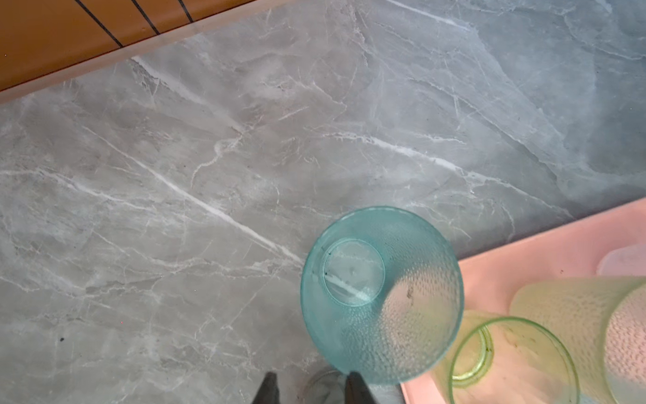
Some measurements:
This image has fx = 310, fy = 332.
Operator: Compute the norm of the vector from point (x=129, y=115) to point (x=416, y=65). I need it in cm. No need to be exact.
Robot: Roughly 26 cm
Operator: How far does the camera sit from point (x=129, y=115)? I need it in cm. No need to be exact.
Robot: Roughly 28 cm
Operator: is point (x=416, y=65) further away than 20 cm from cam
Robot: Yep
